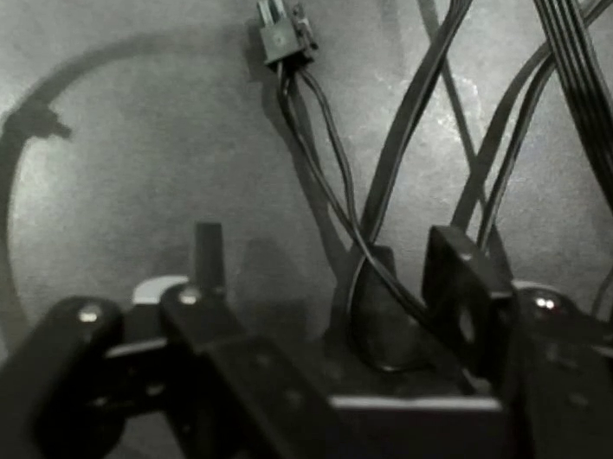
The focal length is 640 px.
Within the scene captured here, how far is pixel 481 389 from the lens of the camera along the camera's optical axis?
8.17 inches

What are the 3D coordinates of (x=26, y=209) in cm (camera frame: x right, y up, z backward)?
(-9.0, 0.6, -19.5)

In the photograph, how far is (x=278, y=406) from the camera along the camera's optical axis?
0.088m

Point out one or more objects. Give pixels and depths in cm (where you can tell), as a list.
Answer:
- connector (283,41): 19.7 cm
- thin wires (349,210)
- black cables (581,60)

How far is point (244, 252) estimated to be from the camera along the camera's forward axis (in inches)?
7.95

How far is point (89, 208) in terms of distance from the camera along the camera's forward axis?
0.197m

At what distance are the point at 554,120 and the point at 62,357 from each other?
0.171 meters

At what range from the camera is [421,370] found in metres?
0.206

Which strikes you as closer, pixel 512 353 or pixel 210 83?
pixel 512 353

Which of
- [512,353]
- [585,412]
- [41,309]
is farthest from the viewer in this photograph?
[41,309]

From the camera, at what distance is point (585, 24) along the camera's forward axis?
209 millimetres

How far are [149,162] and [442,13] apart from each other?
10.6 cm

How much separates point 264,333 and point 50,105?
101 mm

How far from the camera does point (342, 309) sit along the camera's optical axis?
0.205 metres

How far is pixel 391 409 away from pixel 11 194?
0.148 metres

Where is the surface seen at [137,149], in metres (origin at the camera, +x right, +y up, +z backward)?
(-0.055, 0.026, -0.199)

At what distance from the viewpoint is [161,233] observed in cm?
19.9

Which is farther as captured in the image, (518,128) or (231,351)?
(518,128)
